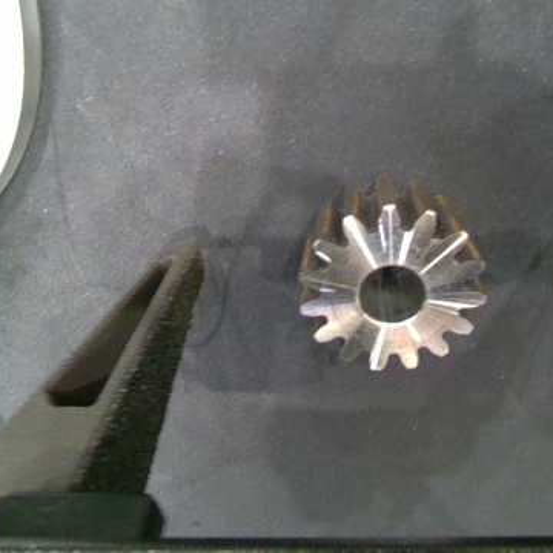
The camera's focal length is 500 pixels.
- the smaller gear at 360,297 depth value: 107 millimetres.
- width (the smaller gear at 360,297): 38 millimetres.
